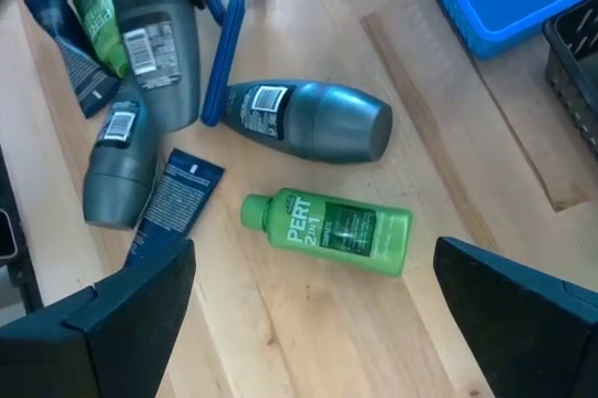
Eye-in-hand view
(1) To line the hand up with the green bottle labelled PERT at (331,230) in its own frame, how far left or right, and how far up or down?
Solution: Right by 0.5 inches / down by 1.2 inches
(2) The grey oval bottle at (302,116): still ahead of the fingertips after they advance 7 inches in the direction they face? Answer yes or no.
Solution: No
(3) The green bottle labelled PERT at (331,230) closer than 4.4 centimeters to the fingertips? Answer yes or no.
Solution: No
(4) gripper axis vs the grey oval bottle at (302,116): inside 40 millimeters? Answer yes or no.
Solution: Yes
